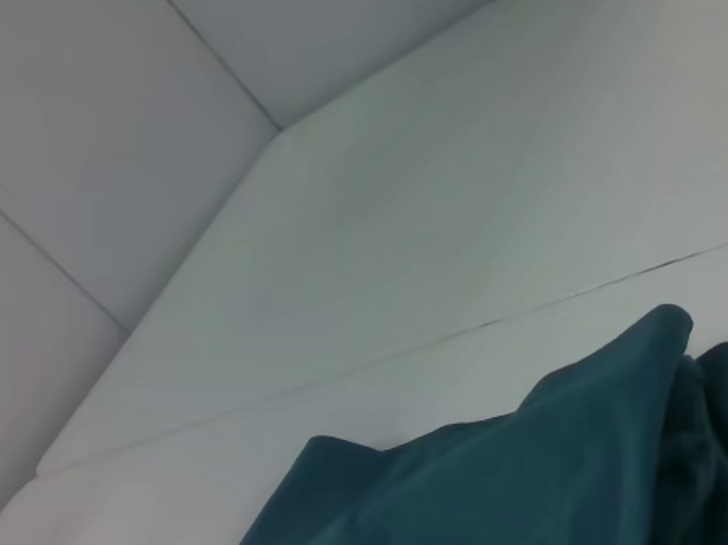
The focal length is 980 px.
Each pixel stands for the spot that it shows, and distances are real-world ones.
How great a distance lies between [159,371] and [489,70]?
0.429m

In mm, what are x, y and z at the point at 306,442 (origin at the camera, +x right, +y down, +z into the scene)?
(-36, 108, 620)

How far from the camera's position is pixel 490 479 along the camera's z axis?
43.7 cm

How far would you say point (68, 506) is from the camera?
832mm

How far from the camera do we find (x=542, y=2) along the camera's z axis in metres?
0.989

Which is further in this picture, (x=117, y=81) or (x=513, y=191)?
(x=117, y=81)

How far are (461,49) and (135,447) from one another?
21.43 inches

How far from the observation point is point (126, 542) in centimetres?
69.5

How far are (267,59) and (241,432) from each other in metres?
0.703

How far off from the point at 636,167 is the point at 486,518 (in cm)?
26.9

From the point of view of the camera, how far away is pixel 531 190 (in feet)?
2.229

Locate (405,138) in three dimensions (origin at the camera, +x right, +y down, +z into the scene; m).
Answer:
(0.041, -0.132, 0.964)

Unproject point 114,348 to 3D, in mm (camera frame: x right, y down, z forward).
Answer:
(-286, 87, 1122)

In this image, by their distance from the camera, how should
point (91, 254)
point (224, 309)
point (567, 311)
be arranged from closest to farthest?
point (567, 311)
point (224, 309)
point (91, 254)

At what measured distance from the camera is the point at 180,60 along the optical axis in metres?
1.283

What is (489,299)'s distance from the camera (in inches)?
23.57

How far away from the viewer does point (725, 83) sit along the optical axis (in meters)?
0.603

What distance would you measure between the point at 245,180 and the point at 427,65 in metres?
0.331

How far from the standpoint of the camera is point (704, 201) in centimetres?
52.0

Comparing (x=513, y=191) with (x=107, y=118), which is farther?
(x=107, y=118)

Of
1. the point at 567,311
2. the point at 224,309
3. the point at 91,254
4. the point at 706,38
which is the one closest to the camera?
the point at 567,311

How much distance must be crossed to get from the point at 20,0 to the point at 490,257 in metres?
0.759

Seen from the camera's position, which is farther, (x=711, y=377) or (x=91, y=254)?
(x=91, y=254)
